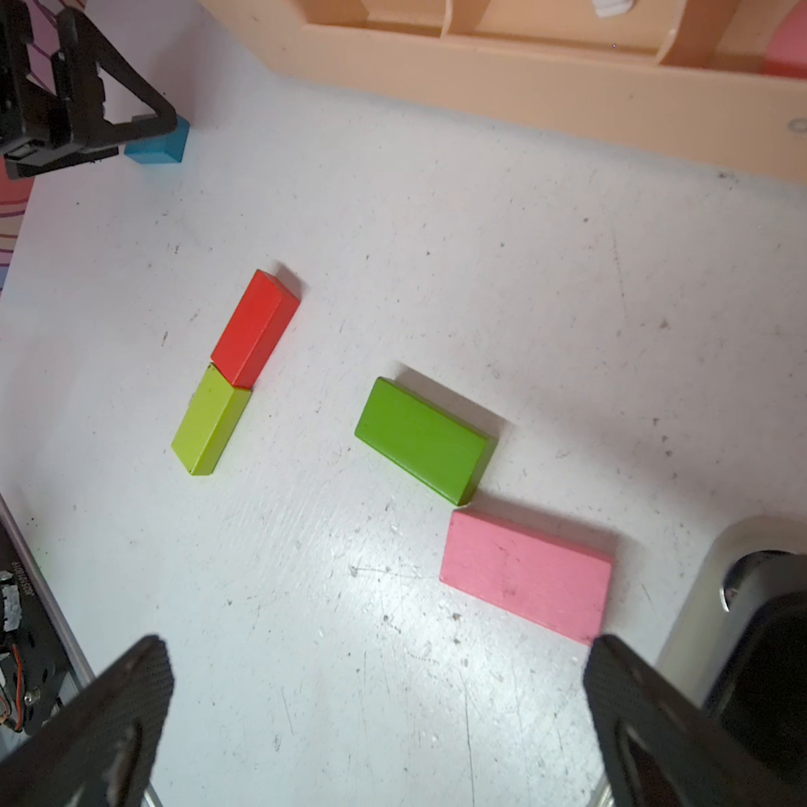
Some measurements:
Does the hand's line of travel pass the green block @ (407,430) at a distance of 3.4 cm or less? Answer in JSON.
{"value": true}

What about the blue block @ (160,149), within 50 cm of the jaw tips? Answer in JSON.
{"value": true}

How far is the fingertip position from the pink block @ (536,575) (cm)? Answer in JSON.
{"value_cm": 9.2}

